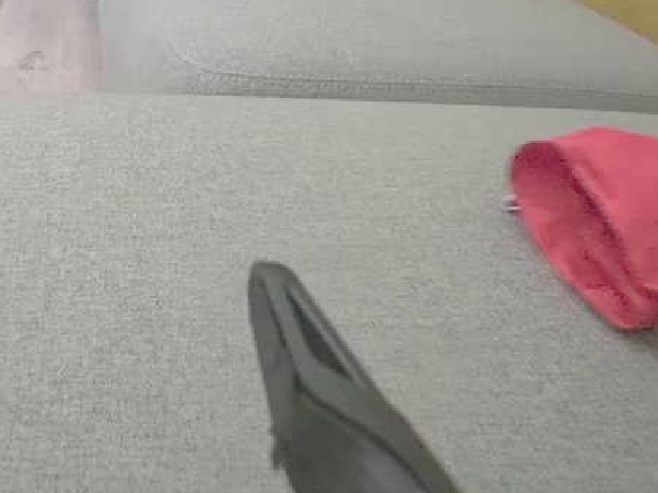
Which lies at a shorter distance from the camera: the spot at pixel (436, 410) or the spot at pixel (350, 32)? the spot at pixel (436, 410)
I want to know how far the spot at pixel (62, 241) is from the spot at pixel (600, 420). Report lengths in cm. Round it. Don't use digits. nineteen centimetres
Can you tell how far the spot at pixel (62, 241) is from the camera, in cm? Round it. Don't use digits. twenty-six centimetres
